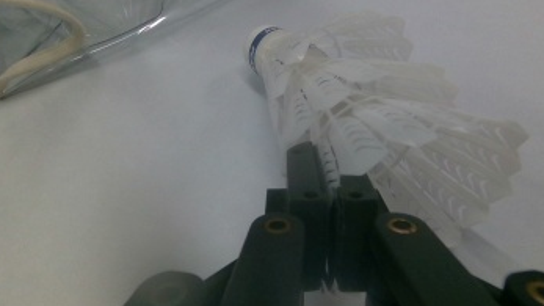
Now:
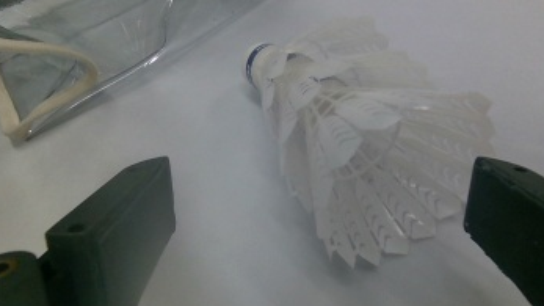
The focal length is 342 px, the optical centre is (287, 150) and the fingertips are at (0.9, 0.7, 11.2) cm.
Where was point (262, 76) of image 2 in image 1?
[269, 62]
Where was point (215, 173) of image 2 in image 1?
[204, 162]
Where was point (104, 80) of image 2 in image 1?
[91, 44]
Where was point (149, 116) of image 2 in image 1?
[137, 90]
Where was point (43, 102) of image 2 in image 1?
[22, 60]
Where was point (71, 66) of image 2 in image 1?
[57, 23]
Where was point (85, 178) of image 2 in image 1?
[59, 150]
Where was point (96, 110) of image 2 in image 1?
[80, 76]
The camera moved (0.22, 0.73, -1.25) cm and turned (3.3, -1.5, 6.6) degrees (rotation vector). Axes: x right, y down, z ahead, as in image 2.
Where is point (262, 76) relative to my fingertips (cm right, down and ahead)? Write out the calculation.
Match in image 1: (269, 62)
Lens distortion: small
Corrected for the turn = (269, 62) rotated by (-3.3, 1.5, -6.6) degrees = (269, 85)
Shift in y = 85 - 76 = 9 px, too small to triangulate
Depth ≈ 16.3 cm
Right of the camera = (x - centre x) · depth / focal length = (262 - 287) · 16.3 / 342 = -1.2 cm
Down from the camera = (y - centre y) · depth / focal length = (76 - 150) · 16.3 / 342 = -3.5 cm
From the fingertips = (right, down, depth) - fingertips = (-1.2, -3.5, 16.3) - (0.9, 0.7, 11.2) = (-2.1, -4.2, 5.1) cm
Would closing now pinch that exact spot? no
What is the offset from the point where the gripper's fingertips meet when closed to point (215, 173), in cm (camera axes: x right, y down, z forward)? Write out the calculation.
Match in image 1: (204, 162)
Lens distortion: small
Corrected for the turn = (204, 162) rotated by (-3.3, 1.5, -6.6) degrees = (216, 191)
Shift in y = 191 - 173 = 18 px
Pixels from centre = 191 - 150 = 41 px
Depth = (focal length · move down - pixels from centre · move ahead) / shift = (342 · 0.73 - 41 · (-1.25)) / 18 = (249.66 - (-51.25)) / 18 = 300.91 / 18 = 16.7 cm
Right of the camera = (x - centre x) · depth / focal length = (215 - 287) · 16.7 / 342 = -3.5 cm
Down from the camera = (y - centre y) · depth / focal length = (173 - 150) · 16.7 / 342 = 1.1 cm
From the fingertips = (right, down, depth) - fingertips = (-3.5, 1.1, 16.7) - (0.9, 0.7, 11.2) = (-4.4, 0.4, 5.5) cm
Would closing now pinch that exact spot? no
